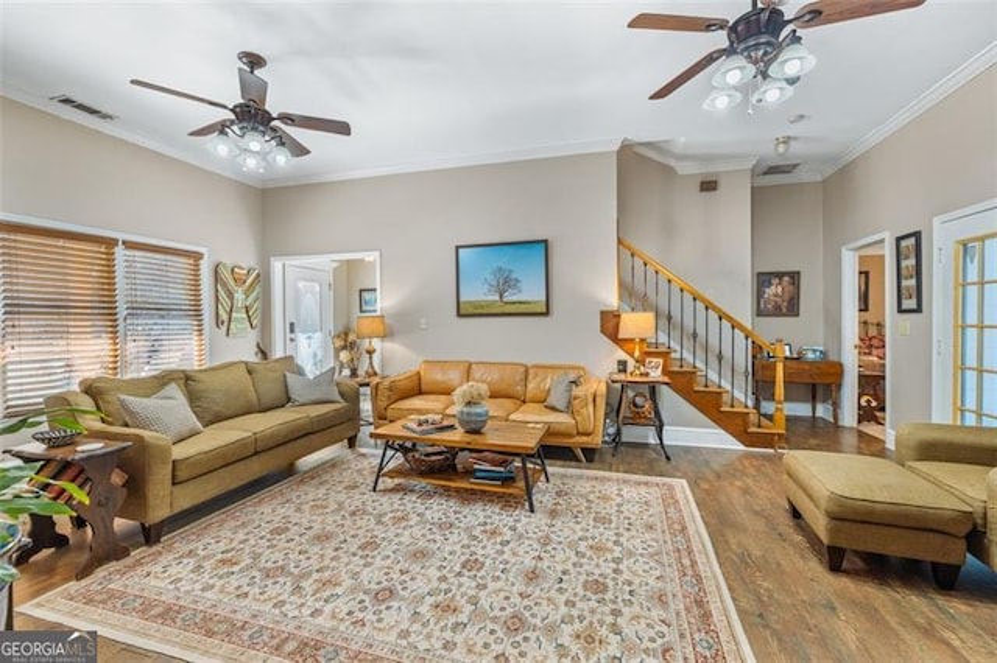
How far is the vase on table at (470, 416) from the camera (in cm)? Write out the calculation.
Endpoints: (455, 418), (489, 418)
Physical span ≈ 23.6 cm
Apparent span = 489 - 455 = 34 px
Focal length ≈ 450 px
Distance from the camera = focal length · physical span / apparent span = 450 · 23.6 / 34 = 312.4 cm
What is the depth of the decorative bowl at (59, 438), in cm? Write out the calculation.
Endpoints: (32, 438), (80, 433)
Physical span ≈ 26.0 cm
Apparent span = √((80 - 32)² + (438 - 433)²) = 48 px
Distance from the camera = focal length · physical span / apparent span = 450 · 26.0 / 48 = 243.8 cm
